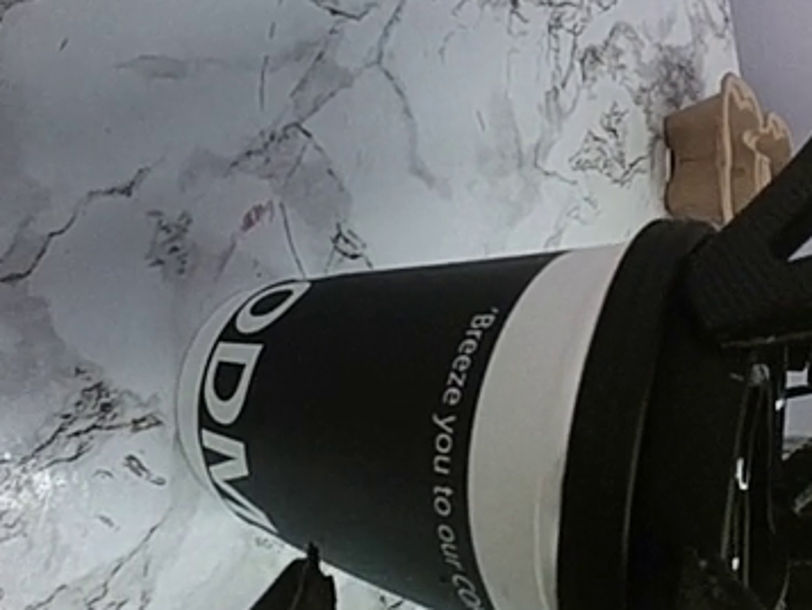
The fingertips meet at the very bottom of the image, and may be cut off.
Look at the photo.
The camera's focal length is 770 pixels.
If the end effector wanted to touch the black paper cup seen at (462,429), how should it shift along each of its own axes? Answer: 0.7 cm to the left, 0.8 cm up, 2.5 cm forward
